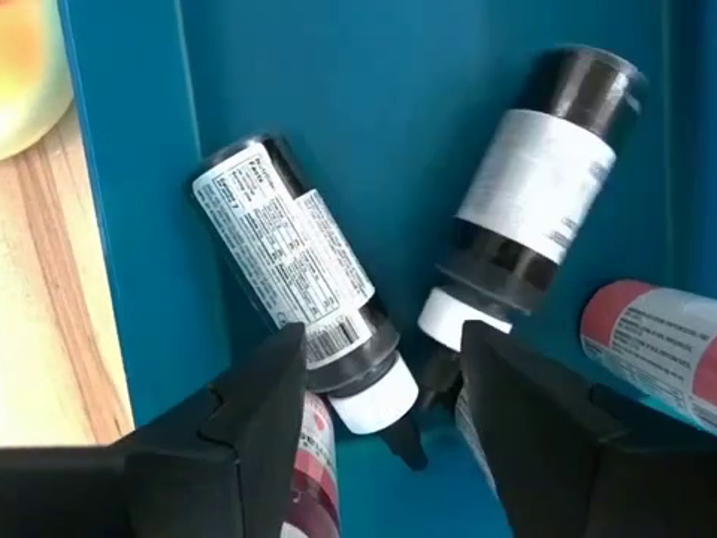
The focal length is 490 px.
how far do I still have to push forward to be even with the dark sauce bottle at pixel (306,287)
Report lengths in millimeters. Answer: 36 millimeters
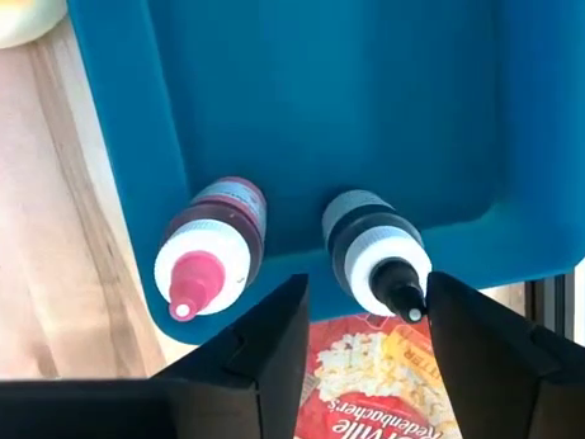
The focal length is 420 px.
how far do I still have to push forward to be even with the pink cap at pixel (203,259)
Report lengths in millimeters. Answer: 19 millimeters
